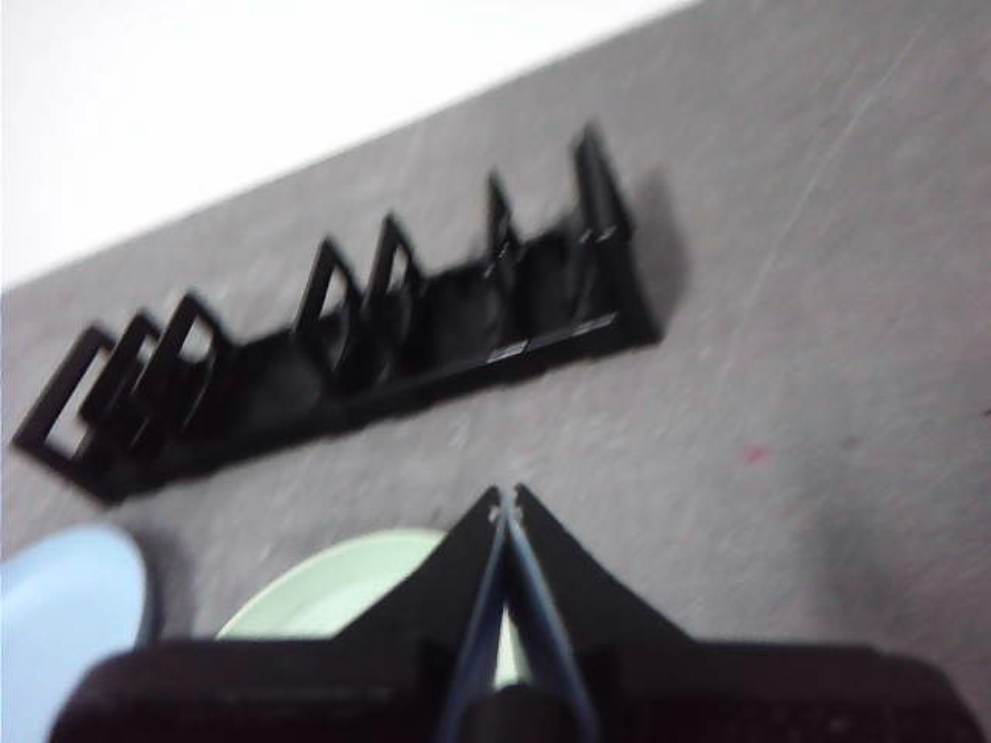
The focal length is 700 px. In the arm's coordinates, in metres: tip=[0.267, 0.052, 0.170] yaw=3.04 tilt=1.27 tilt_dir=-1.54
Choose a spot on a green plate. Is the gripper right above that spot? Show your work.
Green plate: at (349, 588)
Spot straight below the gripper: below the picture
Gap right in the picture ~ -0.142 m
Gap up in the picture ~ 0.104 m
Picture right, in the arm's axes = (cos(yaw), sin(yaw)) = (cos(3.04), sin(3.04)) = (-0.995, 0.101)
Picture up, in the arm's axes = (-sin(yaw), cos(yaw)) = (-0.101, -0.995)
Move = gap right * picture right + gap up * picture up = -0.142 * (-0.995, 0.101) + 0.104 * (-0.101, -0.995) = (0.131, -0.118) m
Goal = tip + move = (0.267, 0.052) + (0.131, -0.118) = (0.398, -0.066) m
Length of the move = sqrt(0.131**2 + (-0.118)**2) = 0.176 m
Lined up (within 0.02 m)? 0.176 >= 0.02, so no
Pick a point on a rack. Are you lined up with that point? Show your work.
Rack: at (342, 349)
Spot straight below the gripper: below the picture
Gap right in the picture ~ -0.164 m
Gap up in the picture ~ 0.265 m
Picture right, in the arm's axes = (cos(yaw), sin(yaw)) = (cos(3.04), sin(3.04)) = (-0.995, 0.101)
Picture up, in the arm's axes = (-sin(yaw), cos(yaw)) = (-0.101, -0.995)
Move = gap right * picture right + gap up * picture up = -0.164 * (-0.995, 0.101) + 0.265 * (-0.101, -0.995) = (0.136, -0.280) m
Goal = tip + move = (0.267, 0.052) + (0.136, -0.280) = (0.403, -0.228) m
Length of the move = sqrt(0.136**2 + (-0.280)**2) = 0.311 m
Lined up (within 0.02 m)? 0.311 >= 0.02, so no
